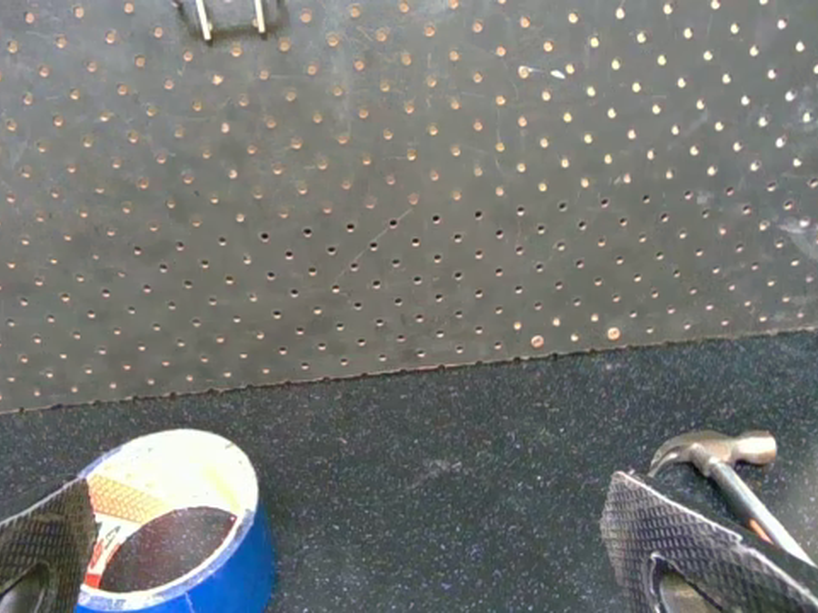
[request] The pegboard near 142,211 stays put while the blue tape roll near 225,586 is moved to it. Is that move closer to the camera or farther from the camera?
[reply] farther
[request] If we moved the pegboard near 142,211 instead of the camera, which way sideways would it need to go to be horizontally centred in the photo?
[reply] right
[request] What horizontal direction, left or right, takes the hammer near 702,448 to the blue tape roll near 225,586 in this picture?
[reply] left
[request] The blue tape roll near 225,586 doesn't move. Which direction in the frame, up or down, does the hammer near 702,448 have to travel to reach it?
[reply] down
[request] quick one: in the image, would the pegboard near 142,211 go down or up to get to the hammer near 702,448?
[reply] down
